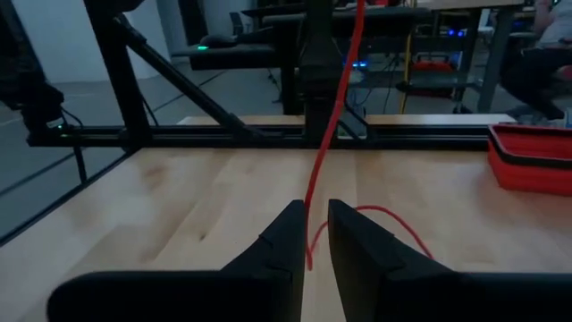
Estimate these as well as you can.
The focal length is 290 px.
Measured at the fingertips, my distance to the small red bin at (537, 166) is 0.368 m.
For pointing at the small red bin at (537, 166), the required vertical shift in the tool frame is down.
